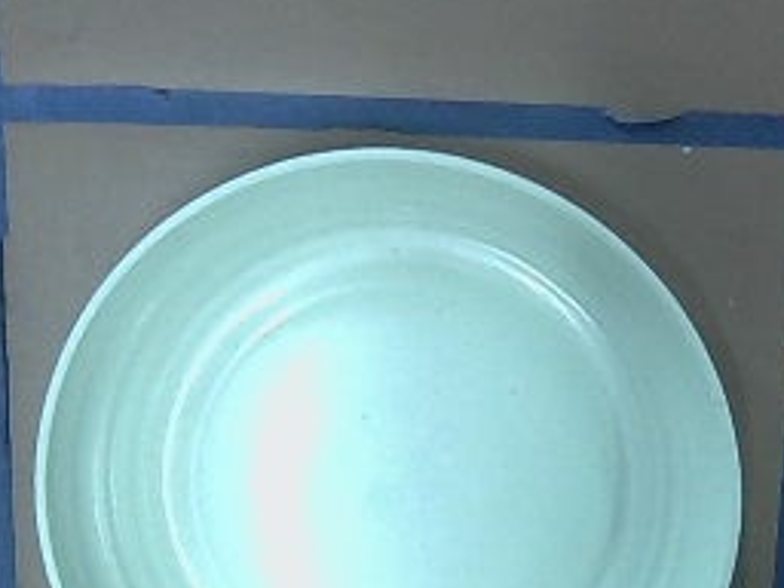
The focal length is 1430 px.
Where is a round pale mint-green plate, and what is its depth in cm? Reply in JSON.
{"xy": [393, 476], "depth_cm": 41.9}
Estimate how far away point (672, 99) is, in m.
0.402
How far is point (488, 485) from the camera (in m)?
0.419
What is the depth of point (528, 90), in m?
0.401
